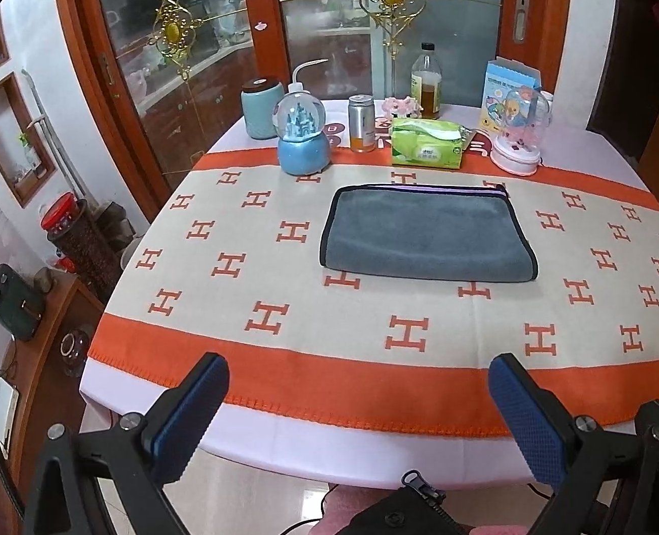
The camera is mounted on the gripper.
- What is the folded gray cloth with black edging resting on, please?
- It is resting on the table, on top of the patterned tablecloth.
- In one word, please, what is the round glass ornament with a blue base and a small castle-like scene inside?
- Globe
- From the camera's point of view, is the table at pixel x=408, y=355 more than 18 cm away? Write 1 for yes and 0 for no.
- 1
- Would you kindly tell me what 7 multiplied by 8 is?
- It is 56.
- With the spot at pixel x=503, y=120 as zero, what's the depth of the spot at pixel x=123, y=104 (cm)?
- 44.9 cm
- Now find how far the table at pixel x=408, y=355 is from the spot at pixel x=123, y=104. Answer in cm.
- 134.9 cm
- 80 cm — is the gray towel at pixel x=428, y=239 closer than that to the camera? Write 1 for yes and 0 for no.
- 1
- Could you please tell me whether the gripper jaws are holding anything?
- No, the gripper jaws are open and empty.
